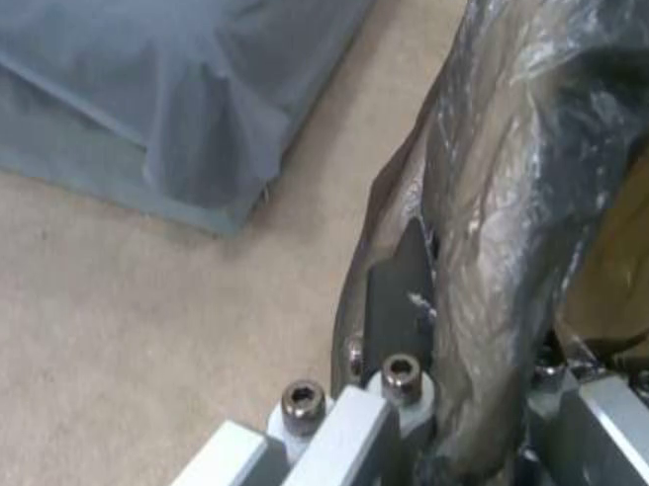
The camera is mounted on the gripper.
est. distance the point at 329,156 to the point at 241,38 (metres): 0.29
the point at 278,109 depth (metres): 0.67
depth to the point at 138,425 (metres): 0.61
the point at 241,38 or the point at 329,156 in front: point at 241,38
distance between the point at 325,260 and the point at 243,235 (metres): 0.14
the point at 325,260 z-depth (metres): 0.72
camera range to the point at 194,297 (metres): 0.71
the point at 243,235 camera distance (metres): 0.77
